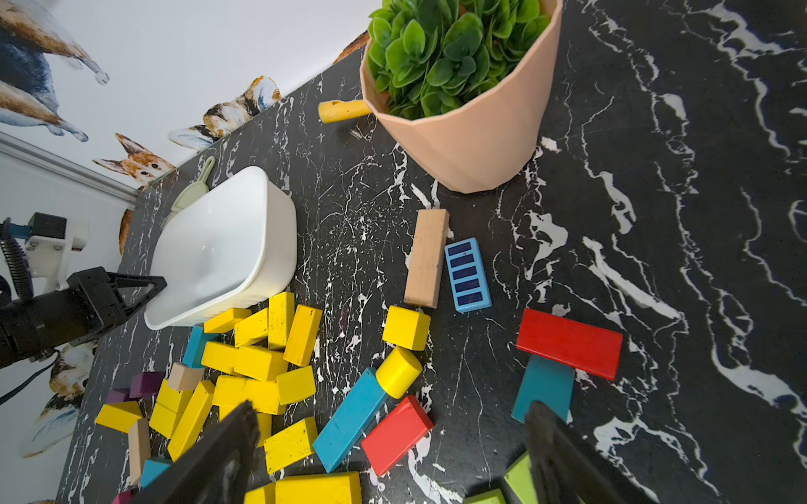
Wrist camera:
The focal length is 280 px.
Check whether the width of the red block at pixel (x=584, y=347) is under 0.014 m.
No

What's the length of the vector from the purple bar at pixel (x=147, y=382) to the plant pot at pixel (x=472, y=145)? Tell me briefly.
Just about 0.546 m.

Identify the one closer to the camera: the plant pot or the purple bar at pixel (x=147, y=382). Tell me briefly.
The plant pot, by the look of it.

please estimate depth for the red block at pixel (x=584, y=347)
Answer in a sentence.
It's about 0.193 m away.

